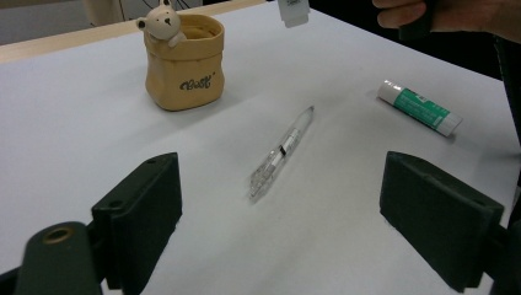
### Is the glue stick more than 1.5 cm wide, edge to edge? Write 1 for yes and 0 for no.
1

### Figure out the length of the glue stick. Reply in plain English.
Maybe 9.6 cm.

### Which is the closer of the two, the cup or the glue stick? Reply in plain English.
The cup is closer to the camera.

